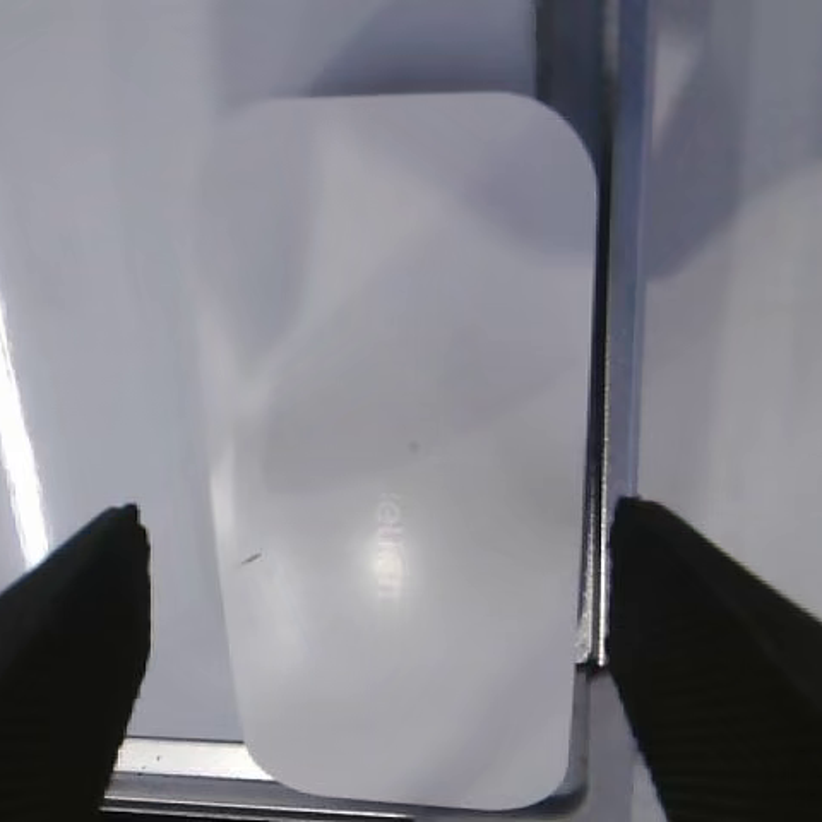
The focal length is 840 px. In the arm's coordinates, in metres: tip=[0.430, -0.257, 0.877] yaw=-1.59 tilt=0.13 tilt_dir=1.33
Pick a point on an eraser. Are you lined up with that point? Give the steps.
Eraser: at (396, 413)
Spot straight below the gripper: (387, 481)
Offset right in the picture ≈ 0.001 m
Offset up in the picture ≈ 0.012 m
Picture right, in the arm's axes = (cos(yaw), sin(yaw)) = (cos(-1.59), sin(-1.59)) = (-0.019, -1.000)
Picture up, in the arm's axes = (-sin(yaw), cos(yaw)) = (1.000, -0.019)
Move = offset right * picture right + offset up * picture up = 0.001 * (-0.019, -1.000) + 0.012 * (1.000, -0.019) = (0.012, -0.001) m
Target = tip + move = (0.430, -0.257) + (0.012, -0.001) = (0.442, -0.258) m
Length of the move = sqrt(0.012^2 + (-0.001)^2) = 0.012 m
Lined up (within 0.02 m)? 0.012 < 0.02, so yes
